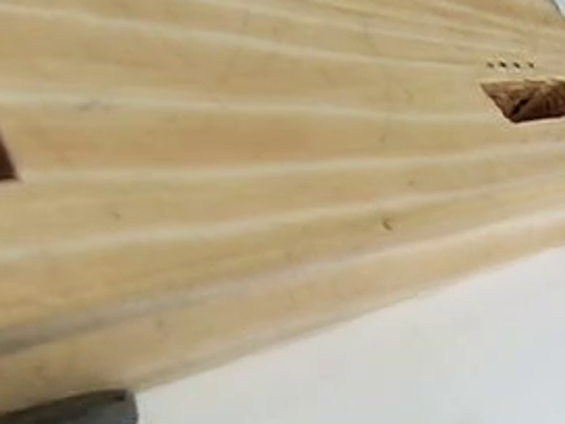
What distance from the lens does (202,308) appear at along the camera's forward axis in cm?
9.6

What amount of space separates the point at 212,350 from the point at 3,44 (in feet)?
0.178

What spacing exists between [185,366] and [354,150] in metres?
0.049

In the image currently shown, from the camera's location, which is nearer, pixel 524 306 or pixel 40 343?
pixel 40 343

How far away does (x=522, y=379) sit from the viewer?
0.134 metres

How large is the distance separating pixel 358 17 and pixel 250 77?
0.043 m

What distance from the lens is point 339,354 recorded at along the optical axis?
12.5 centimetres

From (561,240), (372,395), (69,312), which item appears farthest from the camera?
(561,240)

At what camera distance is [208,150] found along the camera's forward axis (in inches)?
4.24

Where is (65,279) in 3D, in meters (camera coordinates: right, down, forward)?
(-0.026, 0.009, 0.085)

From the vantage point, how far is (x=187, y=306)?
94mm

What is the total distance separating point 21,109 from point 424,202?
0.065 m

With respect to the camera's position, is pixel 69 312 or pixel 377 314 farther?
pixel 377 314

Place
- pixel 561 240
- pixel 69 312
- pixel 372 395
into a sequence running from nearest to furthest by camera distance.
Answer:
pixel 69 312 → pixel 372 395 → pixel 561 240

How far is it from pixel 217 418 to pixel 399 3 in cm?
11.3

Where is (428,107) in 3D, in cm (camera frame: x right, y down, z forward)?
(3.2, -2.3, 14.0)

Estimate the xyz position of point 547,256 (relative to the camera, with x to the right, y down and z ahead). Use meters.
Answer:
(0.073, 0.011, 0.166)

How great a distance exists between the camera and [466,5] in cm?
18.2

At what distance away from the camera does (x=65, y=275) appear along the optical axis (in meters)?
0.085

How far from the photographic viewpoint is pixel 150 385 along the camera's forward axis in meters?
0.108

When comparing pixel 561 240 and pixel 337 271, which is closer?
pixel 337 271

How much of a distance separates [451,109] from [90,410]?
98 millimetres

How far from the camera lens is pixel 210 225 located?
0.320 feet
